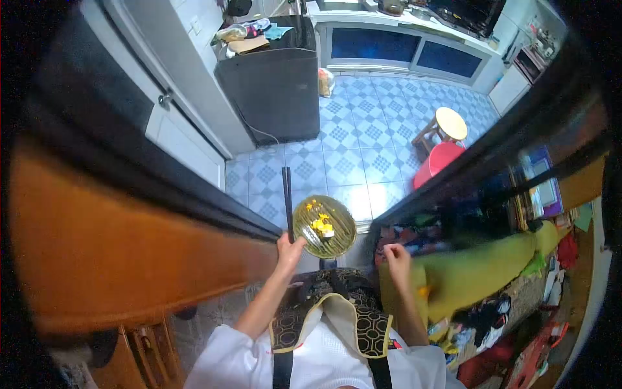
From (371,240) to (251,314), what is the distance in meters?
1.09

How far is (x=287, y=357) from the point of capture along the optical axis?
8.70 inches

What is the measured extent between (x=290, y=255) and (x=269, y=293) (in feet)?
0.34

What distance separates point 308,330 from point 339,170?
133.7 cm

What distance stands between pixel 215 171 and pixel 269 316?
1.32m

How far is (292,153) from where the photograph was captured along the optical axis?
5.079 ft

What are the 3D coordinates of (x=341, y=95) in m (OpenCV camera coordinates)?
(0.249, -0.965, 1.647)

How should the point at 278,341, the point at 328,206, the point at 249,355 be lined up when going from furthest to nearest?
the point at 328,206 > the point at 278,341 > the point at 249,355

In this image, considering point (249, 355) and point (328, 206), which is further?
point (328, 206)

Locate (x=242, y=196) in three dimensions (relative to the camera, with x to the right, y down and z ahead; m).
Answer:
(-0.546, -0.026, 1.449)

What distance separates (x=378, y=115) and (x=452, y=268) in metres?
1.49

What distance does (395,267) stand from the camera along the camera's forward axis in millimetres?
451

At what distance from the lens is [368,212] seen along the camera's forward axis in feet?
4.66

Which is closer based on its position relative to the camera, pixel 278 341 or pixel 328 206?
pixel 278 341

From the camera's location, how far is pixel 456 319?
77.5 centimetres

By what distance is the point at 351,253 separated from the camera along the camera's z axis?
1.36 meters

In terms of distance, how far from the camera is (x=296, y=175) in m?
1.53

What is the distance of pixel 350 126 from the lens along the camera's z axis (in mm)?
1565

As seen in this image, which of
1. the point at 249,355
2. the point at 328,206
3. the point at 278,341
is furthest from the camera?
the point at 328,206

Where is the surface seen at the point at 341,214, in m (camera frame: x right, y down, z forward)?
(0.072, 0.038, 0.528)

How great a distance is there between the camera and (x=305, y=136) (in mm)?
1554

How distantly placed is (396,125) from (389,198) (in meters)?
0.67
